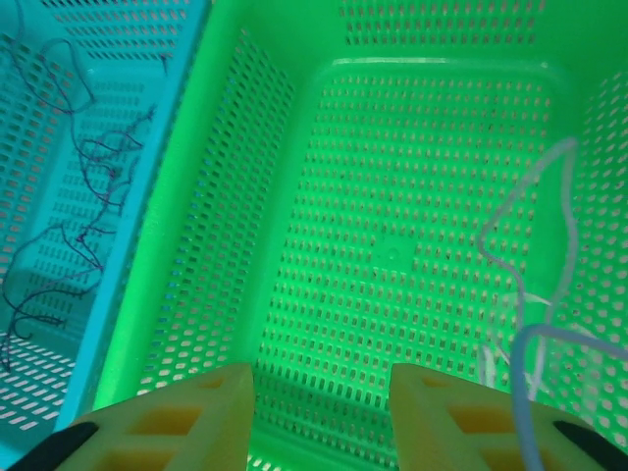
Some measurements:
| the green basket located at (x=294, y=196) horizontal side vs hand | left |
| fingertips to the green basket located at (x=294, y=196) along approach axis (millimetres) | 220 |
